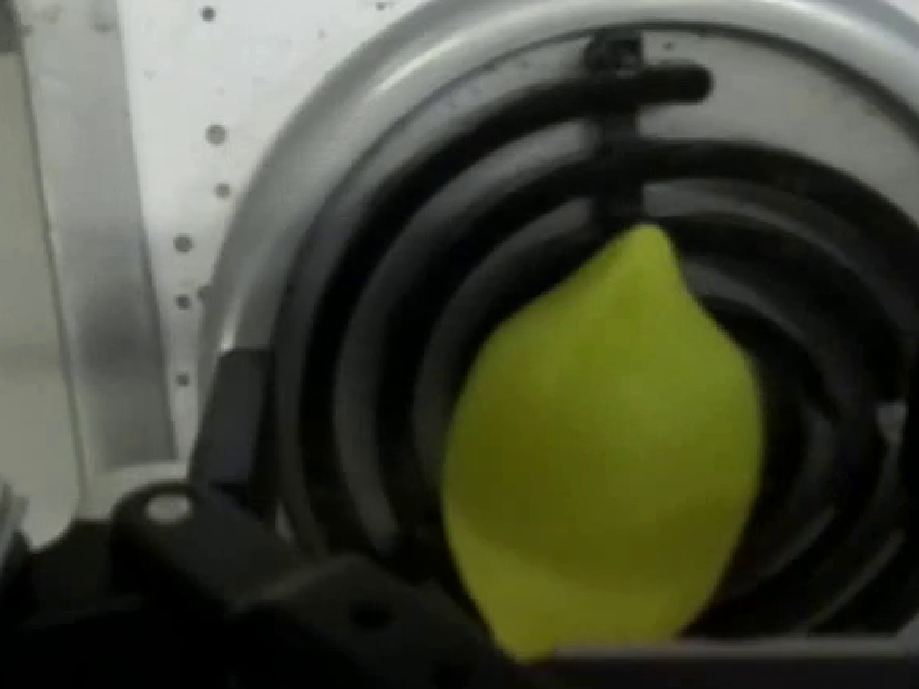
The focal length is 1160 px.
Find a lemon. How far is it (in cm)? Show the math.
Position in the image: (602, 448)
Opposite edges: (455, 561), (750, 367)
Span in pixels = √((750 - 455)² + (561 - 367)²) = 353 px
Physical span ≈ 4.5 cm
Depth = focal length × physical span / span in pixels = 1160 × 4.5 / 353 = 14.8 cm
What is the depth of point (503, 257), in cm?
15.7
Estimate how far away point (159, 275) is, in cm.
17.1
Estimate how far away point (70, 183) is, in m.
0.166
